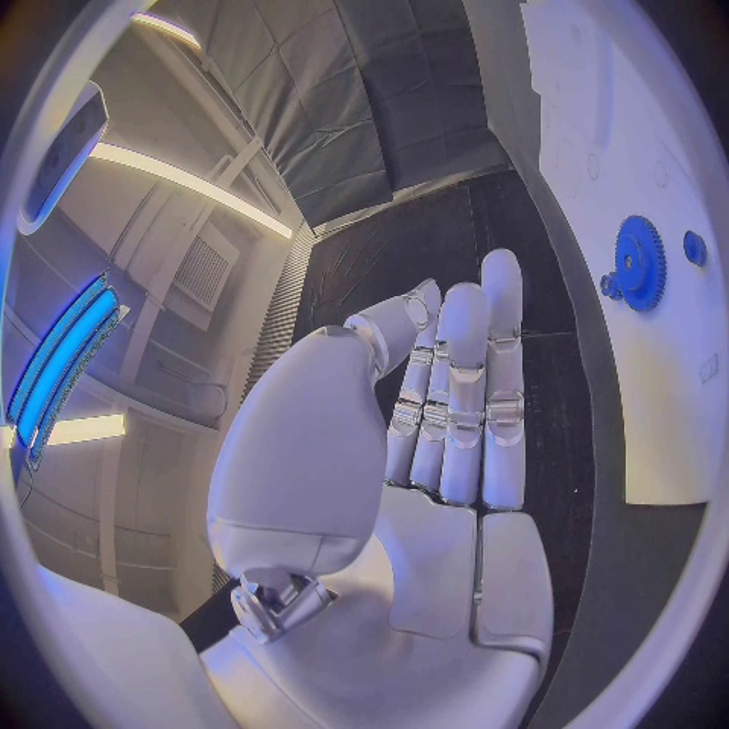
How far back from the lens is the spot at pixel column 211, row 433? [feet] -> 4.0 ft
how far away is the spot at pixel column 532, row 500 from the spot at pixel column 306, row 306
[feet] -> 4.3 ft
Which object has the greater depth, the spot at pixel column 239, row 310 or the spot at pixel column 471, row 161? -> the spot at pixel column 239, row 310
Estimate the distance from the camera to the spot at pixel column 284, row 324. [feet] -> 4.1 ft
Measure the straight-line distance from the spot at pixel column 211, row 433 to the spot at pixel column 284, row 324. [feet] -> 2.8 ft
